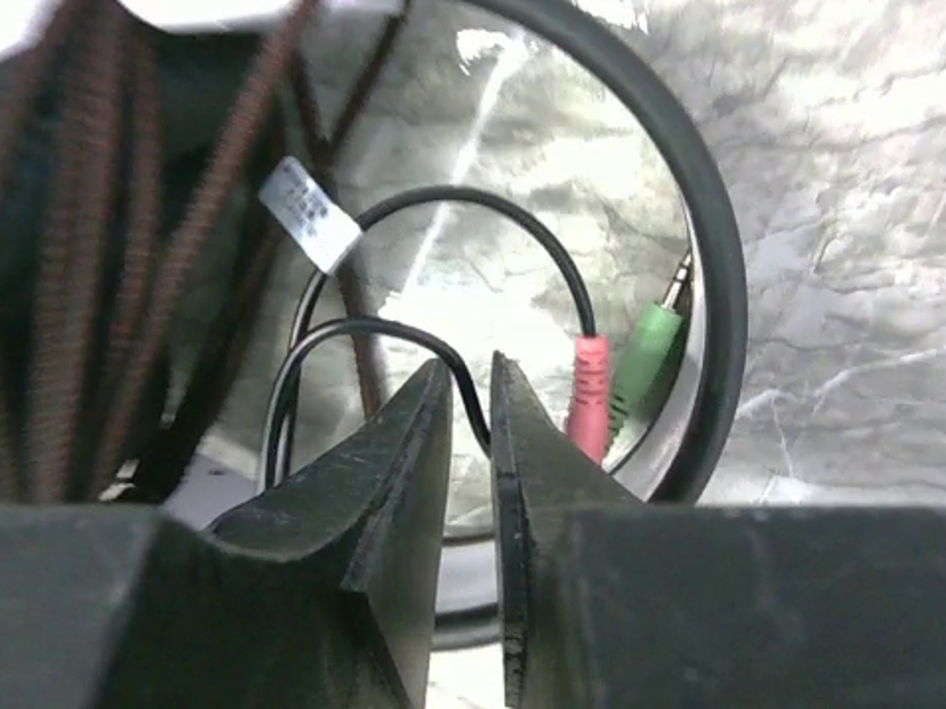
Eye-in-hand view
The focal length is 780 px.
Which way is the small white tag from the fingertips, left or right, and how far? [millimeters] A rough figure will do. Number only. Count right as positive.

-32

Which way is the pink plug from the fingertips, left or right, and how far? [millimeters] A rough figure will do. Number only. Count right as positive.

+24

What's the z-distance of the small white tag from the camera? [millimeters] A rough figure will do. Number only.

171

